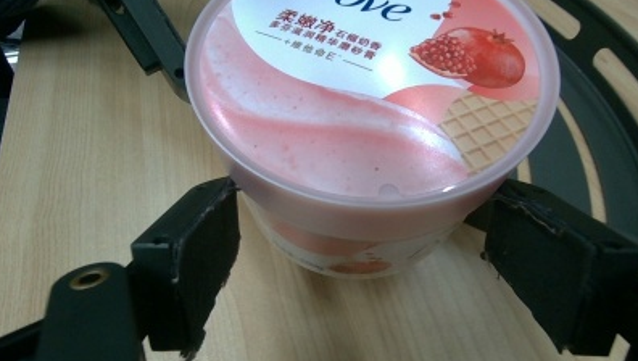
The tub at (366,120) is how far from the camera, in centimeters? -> About 7.1 centimeters.
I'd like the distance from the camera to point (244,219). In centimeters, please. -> About 18.4 centimeters.
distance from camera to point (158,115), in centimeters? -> About 22.2 centimeters.
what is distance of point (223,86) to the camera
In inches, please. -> About 3.0 inches.
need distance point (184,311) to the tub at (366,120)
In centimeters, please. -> About 5.0 centimeters.
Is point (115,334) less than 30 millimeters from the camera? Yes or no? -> No.
